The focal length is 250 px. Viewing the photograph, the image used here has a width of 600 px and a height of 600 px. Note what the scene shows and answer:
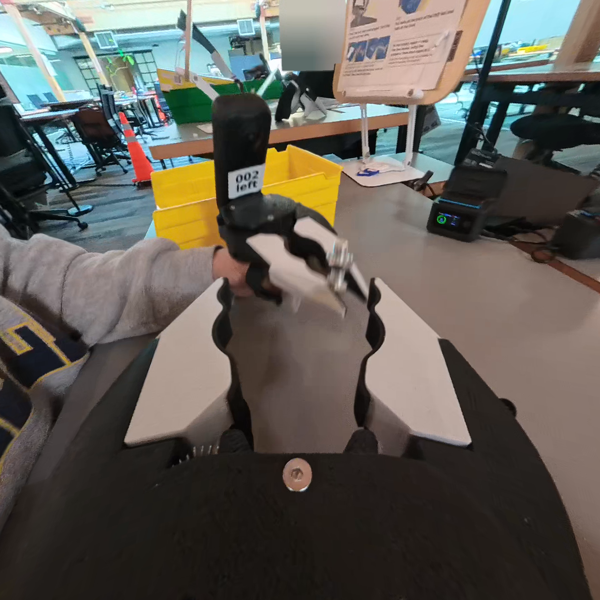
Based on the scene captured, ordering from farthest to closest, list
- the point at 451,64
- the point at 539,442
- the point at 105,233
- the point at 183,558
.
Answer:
the point at 105,233 > the point at 451,64 > the point at 539,442 > the point at 183,558

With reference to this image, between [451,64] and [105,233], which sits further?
[105,233]

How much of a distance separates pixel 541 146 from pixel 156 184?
259.0cm

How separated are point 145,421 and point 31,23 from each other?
809.1cm

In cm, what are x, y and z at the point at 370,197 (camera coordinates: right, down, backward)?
(15.4, -22.3, -55.0)

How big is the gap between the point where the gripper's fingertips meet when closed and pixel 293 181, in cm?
26.3

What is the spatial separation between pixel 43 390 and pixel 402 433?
0.317 m

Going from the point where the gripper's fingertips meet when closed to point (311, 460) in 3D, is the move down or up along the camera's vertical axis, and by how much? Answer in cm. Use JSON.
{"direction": "down", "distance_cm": 4.7}

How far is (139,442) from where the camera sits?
6.0 cm

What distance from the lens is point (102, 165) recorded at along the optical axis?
12.572 ft

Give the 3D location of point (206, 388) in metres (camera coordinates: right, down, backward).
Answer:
(-0.027, 0.025, -0.072)

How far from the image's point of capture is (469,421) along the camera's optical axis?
0.208 feet

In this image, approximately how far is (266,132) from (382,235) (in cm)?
27.6

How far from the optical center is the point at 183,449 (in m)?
0.062

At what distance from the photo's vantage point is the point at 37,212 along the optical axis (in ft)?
7.207

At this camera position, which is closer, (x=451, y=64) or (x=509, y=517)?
(x=509, y=517)

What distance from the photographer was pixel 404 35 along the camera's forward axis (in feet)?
1.635

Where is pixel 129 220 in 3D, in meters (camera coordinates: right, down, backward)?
(-1.603, -0.746, -2.371)

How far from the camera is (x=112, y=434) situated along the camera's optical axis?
6.1cm

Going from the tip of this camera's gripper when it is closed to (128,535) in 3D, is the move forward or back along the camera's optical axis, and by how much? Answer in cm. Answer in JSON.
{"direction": "back", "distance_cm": 11.1}

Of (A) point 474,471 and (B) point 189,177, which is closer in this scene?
(A) point 474,471

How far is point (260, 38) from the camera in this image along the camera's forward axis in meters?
4.925

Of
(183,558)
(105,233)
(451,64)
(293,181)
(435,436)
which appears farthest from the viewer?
(105,233)

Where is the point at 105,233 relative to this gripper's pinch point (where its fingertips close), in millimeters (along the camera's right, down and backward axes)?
(-1721, -576, -2070)

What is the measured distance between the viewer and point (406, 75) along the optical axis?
512 mm

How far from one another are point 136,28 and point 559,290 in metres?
7.462

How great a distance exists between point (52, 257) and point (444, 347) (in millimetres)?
378
